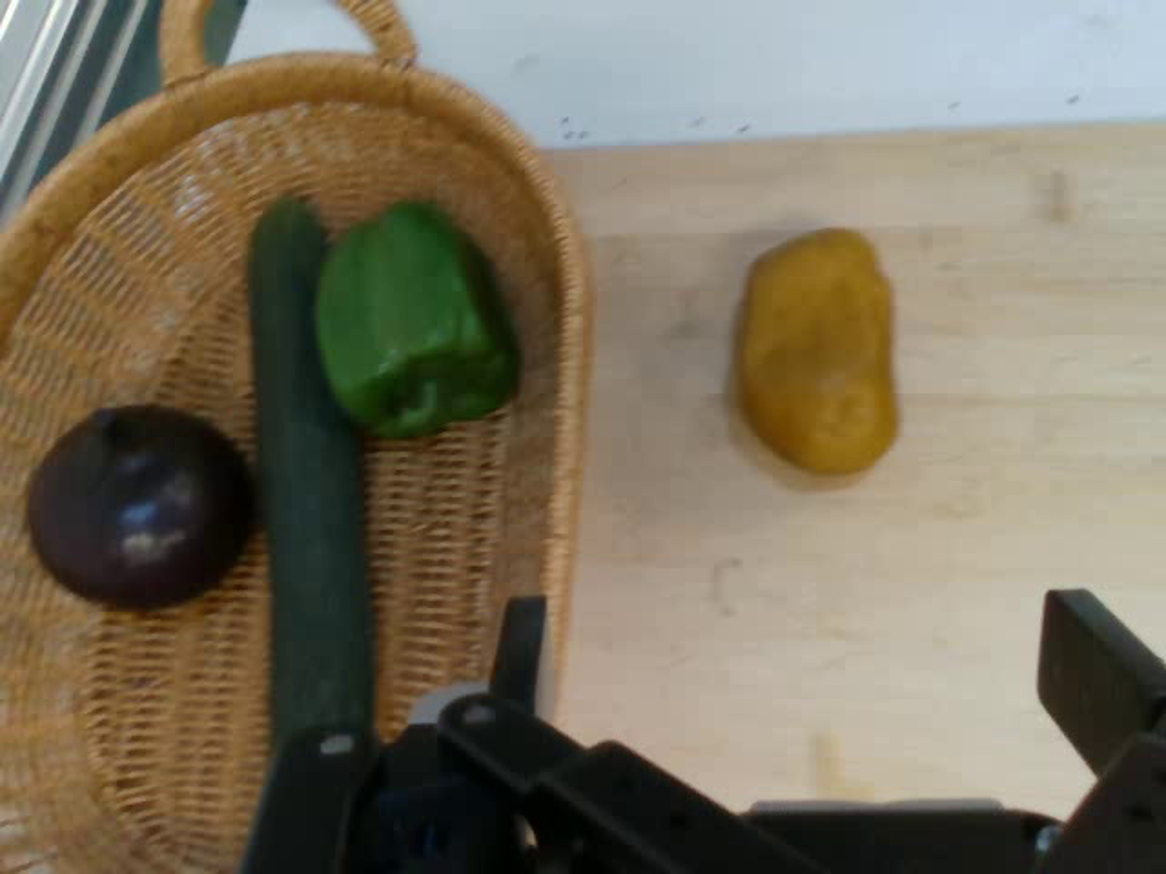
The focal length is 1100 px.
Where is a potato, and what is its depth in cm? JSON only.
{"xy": [815, 350], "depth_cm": 38.8}
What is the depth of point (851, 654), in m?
0.40
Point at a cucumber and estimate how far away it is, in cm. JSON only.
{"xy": [310, 512], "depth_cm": 40.6}
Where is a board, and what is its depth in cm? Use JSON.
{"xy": [984, 545], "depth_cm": 39.9}
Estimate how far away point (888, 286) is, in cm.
40.6
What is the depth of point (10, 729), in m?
0.43
